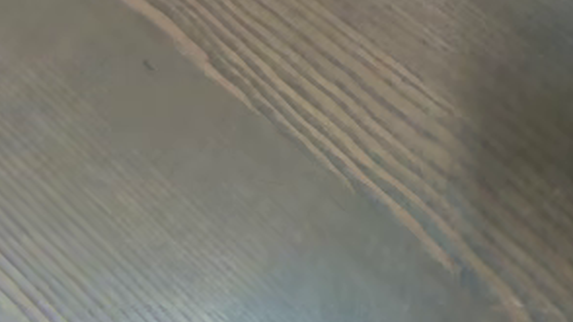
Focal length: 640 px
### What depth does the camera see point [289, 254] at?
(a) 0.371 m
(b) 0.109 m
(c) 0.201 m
a

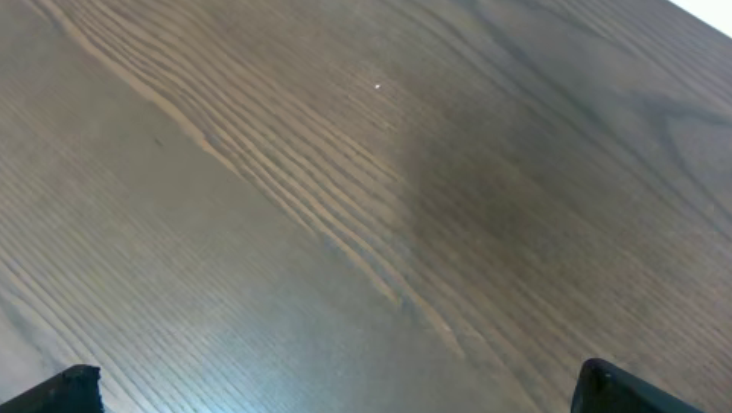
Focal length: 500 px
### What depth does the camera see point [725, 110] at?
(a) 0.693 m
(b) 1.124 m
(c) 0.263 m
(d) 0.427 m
d

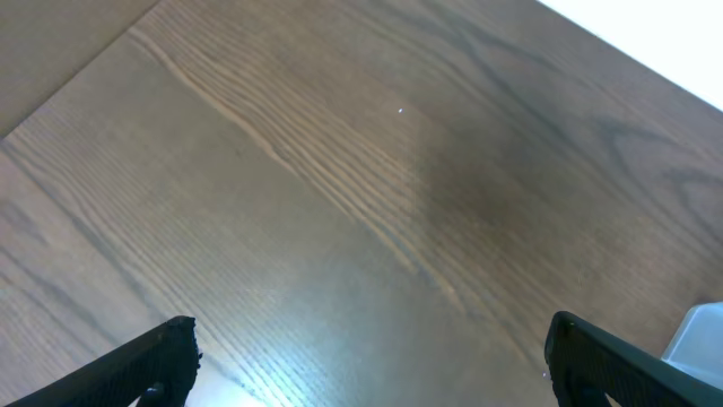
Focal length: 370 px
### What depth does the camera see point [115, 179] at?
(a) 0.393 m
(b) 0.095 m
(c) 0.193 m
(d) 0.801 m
a

